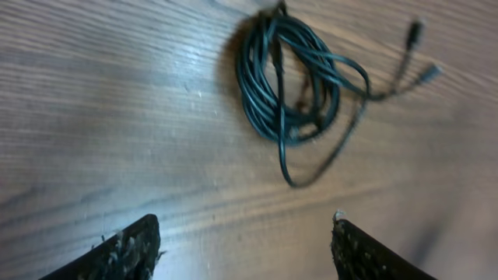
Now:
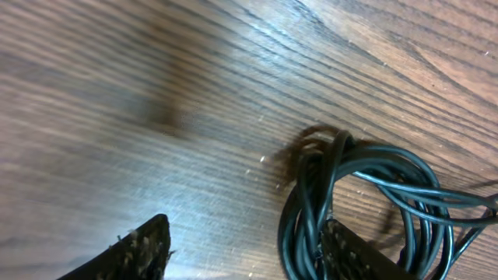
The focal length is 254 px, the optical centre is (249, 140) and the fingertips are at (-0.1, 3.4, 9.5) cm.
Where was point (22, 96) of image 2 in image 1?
[24, 77]
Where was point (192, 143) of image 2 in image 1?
[151, 91]
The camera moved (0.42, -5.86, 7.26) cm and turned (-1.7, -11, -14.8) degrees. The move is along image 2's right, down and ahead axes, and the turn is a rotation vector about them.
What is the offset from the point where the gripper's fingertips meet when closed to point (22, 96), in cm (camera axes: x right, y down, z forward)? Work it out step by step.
In image 1: (24, 77)
Lens distortion: small
Corrected for the turn = (24, 77) rotated by (1.7, 11, 14.8) degrees = (118, 34)
Disparity in x = 118 - 22 = 96 px
Pixels from centre = 118 - 249 = -131 px
Depth = (focal length * move right - pixels from centre * move ahead) / disparity = (254 * 0.42 - (-131) * 7.26) / 96 = (106.68 - (-951.06)) / 96 = 1057.74 / 96 = 11.0 cm
Right of the camera: about -10.0 cm
Down from the camera: about -1.9 cm
Offset = (right, down, depth) - fingertips = (-10.0, -1.9, 11.0) - (-0.1, 3.4, 9.5) = (-9.9, -5.3, 1.5) cm
Would closing now pinch that exact spot? no
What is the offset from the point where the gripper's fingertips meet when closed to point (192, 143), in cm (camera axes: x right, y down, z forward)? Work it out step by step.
In image 1: (151, 91)
Lens distortion: small
Corrected for the turn = (151, 91) rotated by (1.7, 11, 14.8) degrees = (219, 69)
Disparity in y = 69 - 143 = -74 px
Pixels from centre = 69 - 140 = -71 px
Depth = (focal length * move down - pixels from centre * move ahead) / disparity = (254 * (-5.86) - (-71) * 7.26) / (-74) = (-1488.44 - (-515.46)) / (-74) = -972.98 / (-74) = 13.1 cm
Right of the camera = (x - centre x) * depth / focal length = (192 - 249) * 13.1 / 254 = -2.9 cm
Down from the camera = (y - centre y) * depth / focal length = (143 - 140) * 13.1 / 254 = 0.2 cm
Offset = (right, down, depth) - fingertips = (-2.9, 0.2, 13.1) - (-0.1, 3.4, 9.5) = (-2.8, -3.2, 3.6) cm
Would closing now pinch that exact spot? no
